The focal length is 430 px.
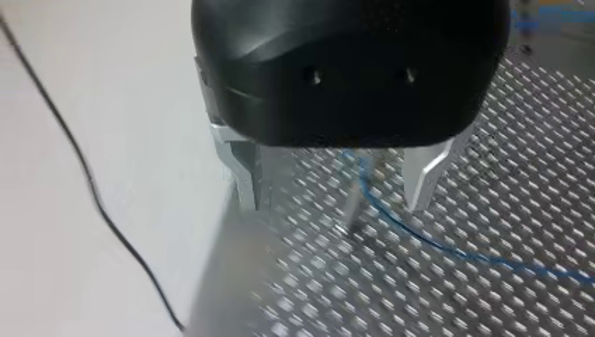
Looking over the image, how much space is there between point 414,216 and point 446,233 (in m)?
0.032

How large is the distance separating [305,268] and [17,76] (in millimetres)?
351

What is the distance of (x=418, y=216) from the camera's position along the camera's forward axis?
1.293 ft

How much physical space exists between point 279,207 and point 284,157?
5.2cm

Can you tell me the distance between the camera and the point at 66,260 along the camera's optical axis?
1.158ft

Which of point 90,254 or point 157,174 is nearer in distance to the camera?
point 90,254

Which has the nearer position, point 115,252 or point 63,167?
point 115,252

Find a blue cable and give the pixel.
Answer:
(434,243)

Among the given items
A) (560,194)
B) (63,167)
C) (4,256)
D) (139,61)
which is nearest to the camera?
(4,256)

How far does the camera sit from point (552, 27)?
532 millimetres

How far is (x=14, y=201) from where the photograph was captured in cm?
37.3

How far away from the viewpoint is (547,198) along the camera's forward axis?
1.361ft

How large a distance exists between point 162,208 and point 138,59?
0.598 ft

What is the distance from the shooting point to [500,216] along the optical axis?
401 millimetres

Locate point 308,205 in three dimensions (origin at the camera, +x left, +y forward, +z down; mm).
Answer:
(-5, 391, 22)

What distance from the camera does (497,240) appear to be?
38.9cm

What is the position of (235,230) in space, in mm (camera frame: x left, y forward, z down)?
(59, 375, 43)

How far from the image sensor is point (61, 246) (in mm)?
358
